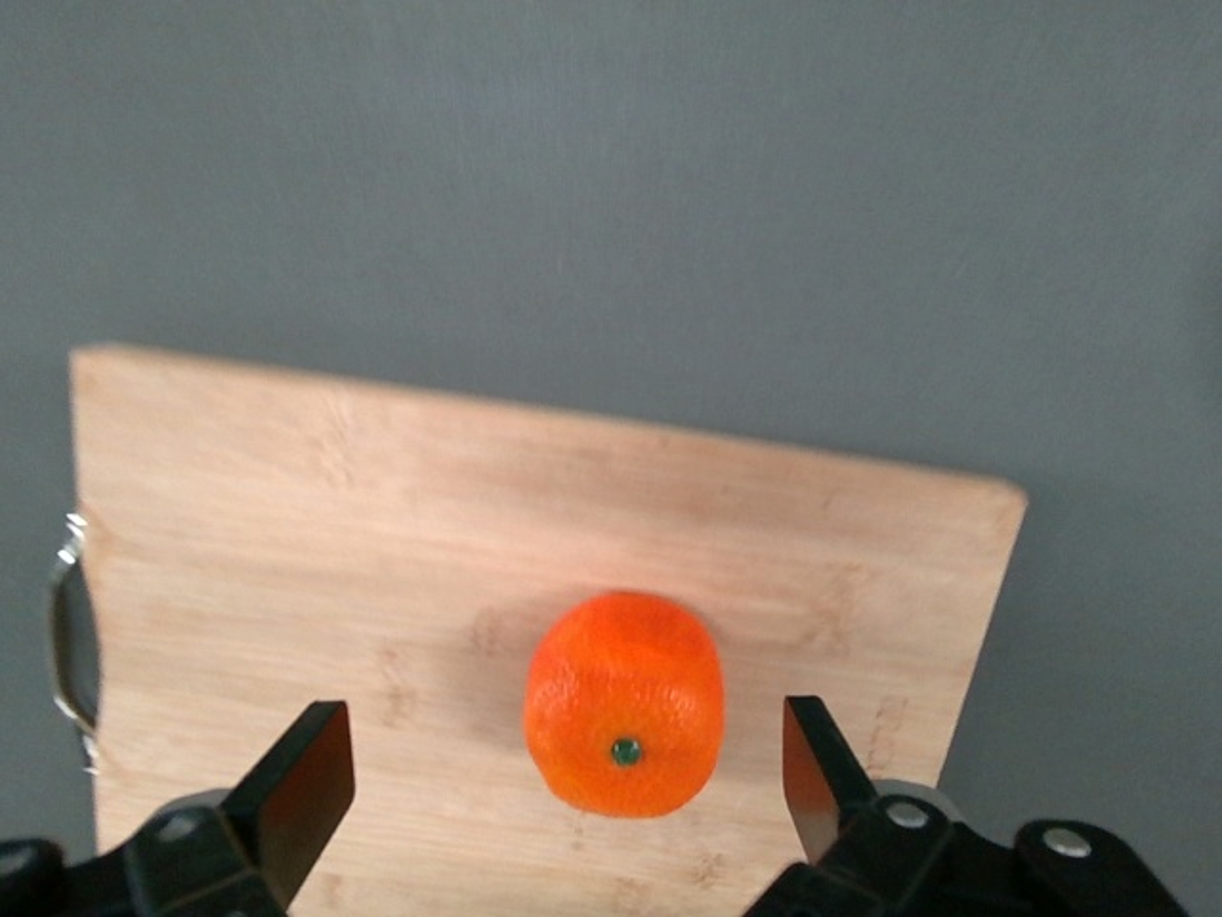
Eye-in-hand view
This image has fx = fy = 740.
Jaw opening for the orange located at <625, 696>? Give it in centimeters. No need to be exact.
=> Approx. 6 centimeters.
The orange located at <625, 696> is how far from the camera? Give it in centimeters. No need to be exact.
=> Approx. 22 centimeters.
